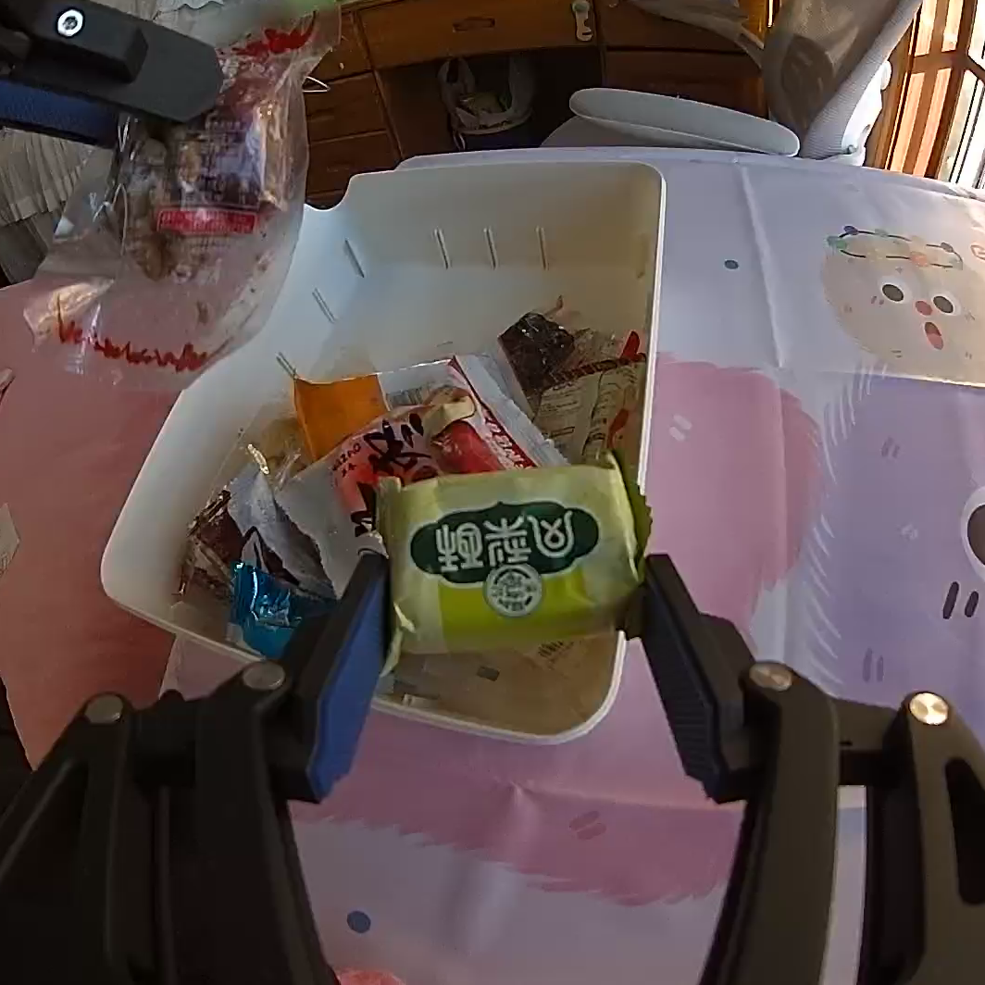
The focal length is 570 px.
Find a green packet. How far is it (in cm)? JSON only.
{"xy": [499, 560], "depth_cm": 11.2}
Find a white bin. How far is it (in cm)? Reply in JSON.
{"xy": [427, 259], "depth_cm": 41.4}
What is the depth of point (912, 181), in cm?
41.1
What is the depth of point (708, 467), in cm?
29.2
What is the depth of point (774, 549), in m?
0.26
